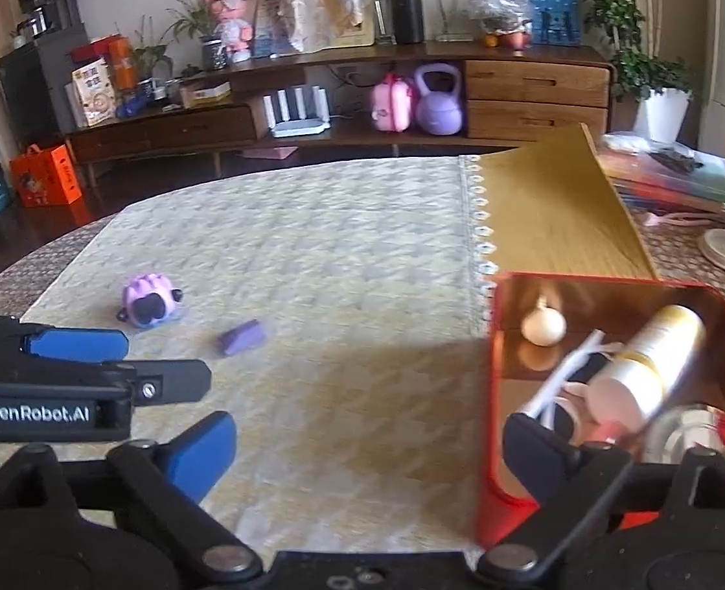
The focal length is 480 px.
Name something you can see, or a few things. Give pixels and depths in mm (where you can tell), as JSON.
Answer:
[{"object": "small purple block", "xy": [241, 336], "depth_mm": 388}, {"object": "white-and-yellow bottle", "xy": [651, 367], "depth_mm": 258}, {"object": "red tin box", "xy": [497, 383]}, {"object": "purple toy", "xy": [149, 300], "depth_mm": 414}, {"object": "yellow mat", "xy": [551, 208], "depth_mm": 535}]

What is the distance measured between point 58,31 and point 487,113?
2.22 meters

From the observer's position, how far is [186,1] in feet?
6.14

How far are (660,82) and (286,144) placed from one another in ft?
4.75

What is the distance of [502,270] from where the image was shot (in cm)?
44.6

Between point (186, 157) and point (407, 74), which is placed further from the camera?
point (186, 157)

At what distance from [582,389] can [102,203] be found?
2.30 meters

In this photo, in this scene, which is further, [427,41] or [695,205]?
[427,41]

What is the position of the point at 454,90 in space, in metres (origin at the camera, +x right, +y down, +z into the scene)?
(0.326, -0.735, 1.604)

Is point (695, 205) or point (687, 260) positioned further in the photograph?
point (695, 205)

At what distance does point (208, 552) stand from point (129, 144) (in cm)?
240.1

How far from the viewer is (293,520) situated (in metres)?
0.27

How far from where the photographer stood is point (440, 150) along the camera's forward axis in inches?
68.68

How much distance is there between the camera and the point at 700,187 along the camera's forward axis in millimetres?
472

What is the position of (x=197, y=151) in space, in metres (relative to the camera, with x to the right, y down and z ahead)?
(-0.733, -0.640, 2.001)

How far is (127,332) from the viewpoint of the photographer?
1.433 ft

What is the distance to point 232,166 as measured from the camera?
6.816ft

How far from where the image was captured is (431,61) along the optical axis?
5.245 feet
